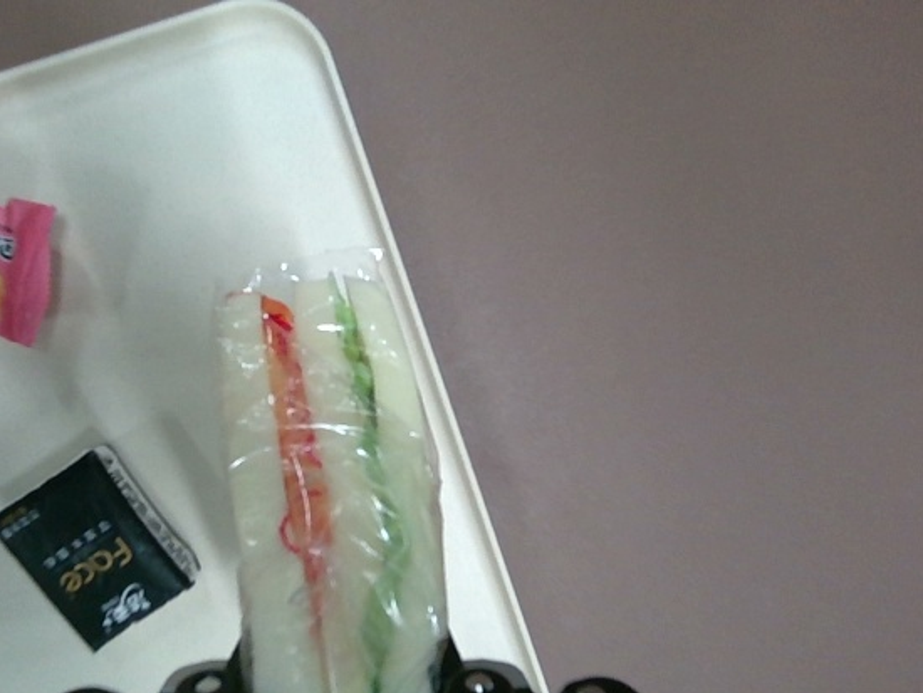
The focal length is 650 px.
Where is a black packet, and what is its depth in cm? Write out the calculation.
Pixel: (93, 546)
Opposite edges: (45, 482), (150, 613)
Apparent size = √((150 - 45)² + (613 - 482)²) = 168 px
Actual size ≈ 7.2 cm
Depth = focal length × actual size / apparent size = 650 × 7.2 / 168 = 27.9 cm
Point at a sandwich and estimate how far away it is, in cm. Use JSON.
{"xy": [331, 554], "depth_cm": 11.9}
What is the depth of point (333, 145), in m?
0.299
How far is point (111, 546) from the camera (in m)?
0.273
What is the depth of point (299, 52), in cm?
29.5
